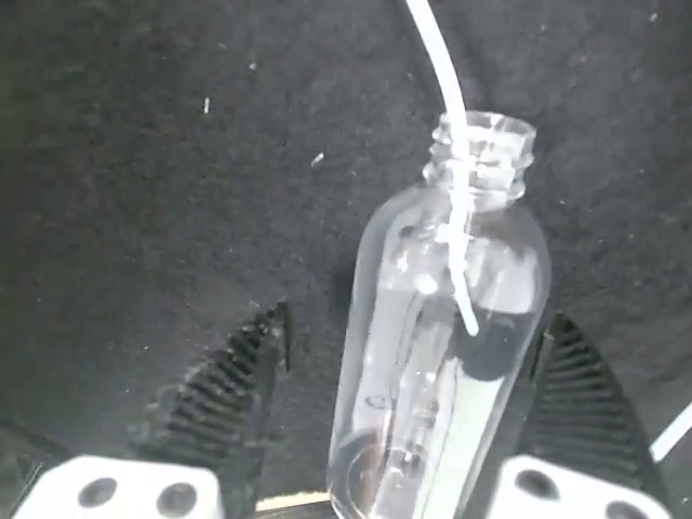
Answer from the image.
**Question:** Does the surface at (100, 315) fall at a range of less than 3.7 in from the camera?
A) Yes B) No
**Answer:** B

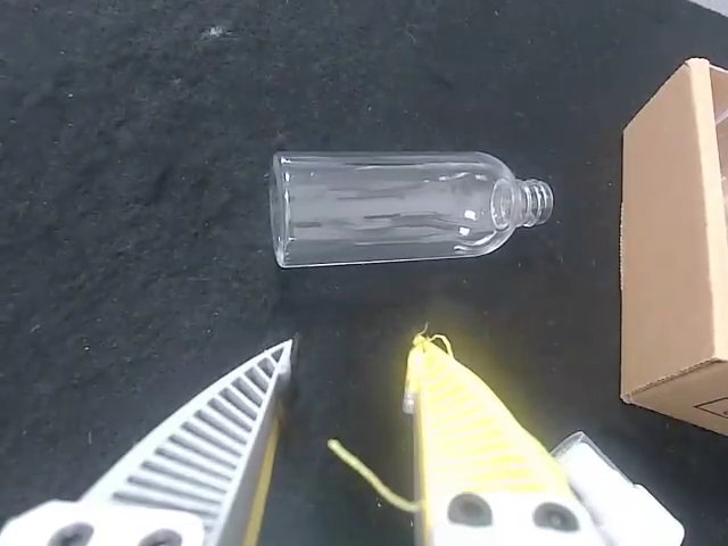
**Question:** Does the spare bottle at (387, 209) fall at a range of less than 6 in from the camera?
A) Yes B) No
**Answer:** B

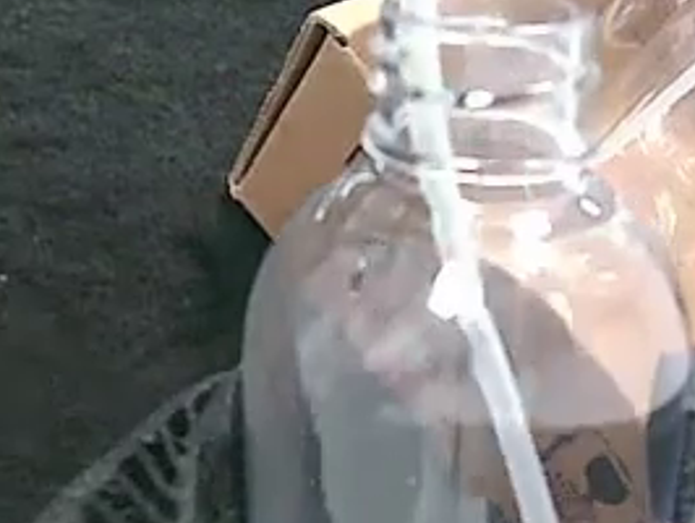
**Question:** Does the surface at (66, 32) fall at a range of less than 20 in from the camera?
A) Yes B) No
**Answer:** A

